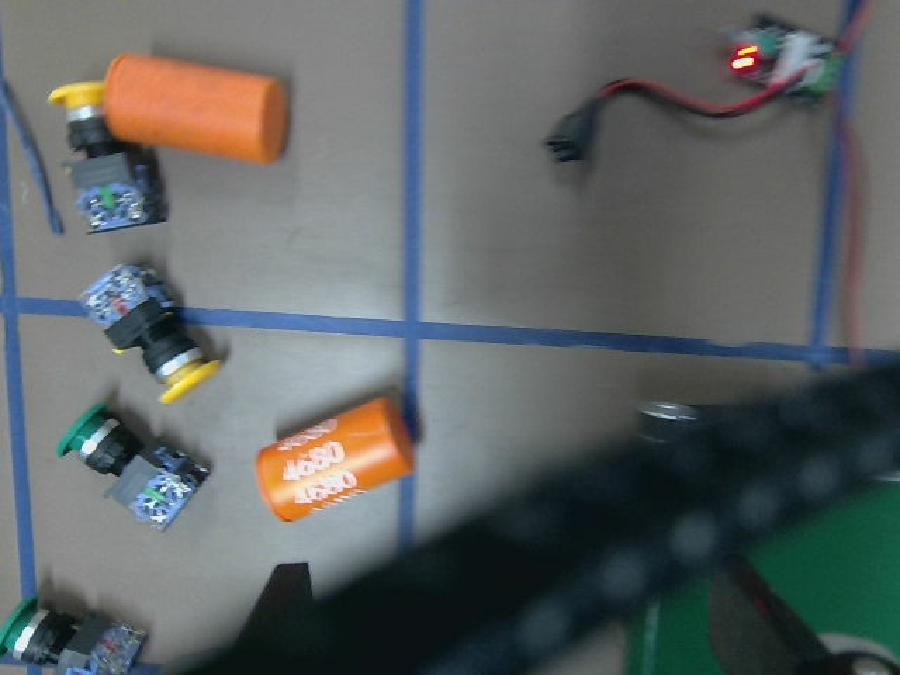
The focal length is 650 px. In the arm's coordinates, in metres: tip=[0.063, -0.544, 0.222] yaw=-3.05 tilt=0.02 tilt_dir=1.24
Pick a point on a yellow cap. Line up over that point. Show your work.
Yellow cap: pixel (76, 94)
Where the gripper would land: (498, 524)
Gap right in the picture ≈ -0.208 m
Gap up in the picture ≈ 0.163 m
Picture right, in the arm's axes = (cos(yaw), sin(yaw)) = (cos(-3.05), sin(-3.05)) = (-0.996, -0.091)
Picture up, in the arm's axes = (-sin(yaw), cos(yaw)) = (0.091, -0.996)
Move = gap right × picture right + gap up × picture up = -0.208 × (-0.996, -0.091) + 0.163 × (0.091, -0.996) = (0.222, -0.143) m
Goal = tip + move = (0.063, -0.544) + (0.222, -0.143) = (0.285, -0.687) m
Distance to move = √(0.222² + (-0.143)²) = 0.264 m
Lined up already (within 0.02 m)? 0.264 ≥ 0.02, so no
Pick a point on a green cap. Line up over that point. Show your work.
Green cap: pixel (94, 415)
Where the gripper would land: (498, 524)
Gap right in the picture ≈ -0.224 m
Gap up in the picture ≈ -0.012 m, ignoring height (the point only appears above the landing spot because of the viewpoint)
Picture right, in the arm's axes = (cos(yaw), sin(yaw)) = (cos(-3.05), sin(-3.05)) = (-0.996, -0.091)
Picture up, in the arm's axes = (-sin(yaw), cos(yaw)) = (0.091, -0.996)
Move = gap right × picture right + gap up × picture up = -0.224 × (-0.996, -0.091) + (-0.012) × (0.091, -0.996) = (0.222, 0.032) m
Goal = tip + move = (0.063, -0.544) + (0.222, 0.032) = (0.285, -0.512) m
Distance to move = √(0.222² + 0.032²) = 0.224 m
Lined up already (within 0.02 m)? 0.224 ≥ 0.02, so no
